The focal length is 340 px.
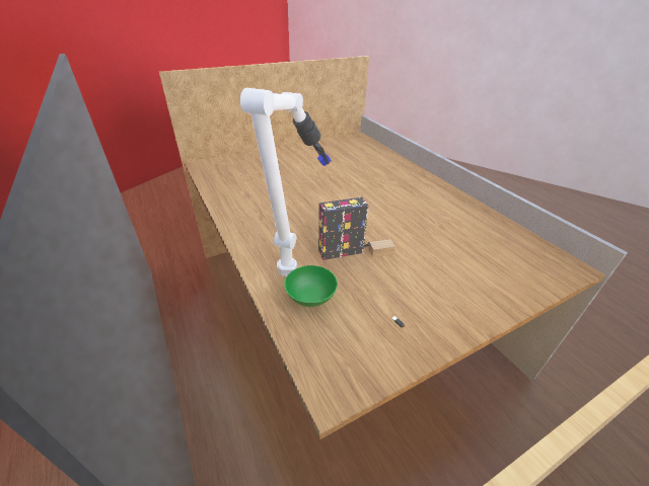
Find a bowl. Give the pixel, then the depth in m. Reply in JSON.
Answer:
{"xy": [310, 286], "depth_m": 1.158}

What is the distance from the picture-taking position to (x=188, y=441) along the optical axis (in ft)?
4.64

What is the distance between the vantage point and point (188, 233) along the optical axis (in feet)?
8.38

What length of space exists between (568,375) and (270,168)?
5.866ft

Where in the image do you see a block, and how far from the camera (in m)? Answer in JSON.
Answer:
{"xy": [381, 248], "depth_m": 1.275}

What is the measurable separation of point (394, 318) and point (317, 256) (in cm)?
38.5

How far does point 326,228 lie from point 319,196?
0.49m

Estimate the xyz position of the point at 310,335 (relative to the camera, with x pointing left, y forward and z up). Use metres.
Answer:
(0.040, 1.004, -0.273)

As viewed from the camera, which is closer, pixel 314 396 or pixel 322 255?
pixel 314 396

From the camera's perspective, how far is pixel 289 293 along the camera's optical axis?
1.09 metres

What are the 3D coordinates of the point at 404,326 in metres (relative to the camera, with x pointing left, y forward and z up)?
(-0.241, 1.032, -0.253)

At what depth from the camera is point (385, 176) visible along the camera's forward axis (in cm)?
182.8

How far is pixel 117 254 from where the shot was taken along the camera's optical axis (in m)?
1.17

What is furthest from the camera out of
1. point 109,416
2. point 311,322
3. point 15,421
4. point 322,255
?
point 322,255

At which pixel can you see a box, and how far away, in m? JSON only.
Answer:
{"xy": [342, 228], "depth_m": 1.207}

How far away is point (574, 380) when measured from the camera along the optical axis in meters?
1.67

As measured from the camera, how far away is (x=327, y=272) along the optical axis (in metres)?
1.15

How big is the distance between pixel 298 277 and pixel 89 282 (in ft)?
1.95

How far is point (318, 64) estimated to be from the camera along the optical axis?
1.97m

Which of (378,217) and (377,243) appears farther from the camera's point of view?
(378,217)
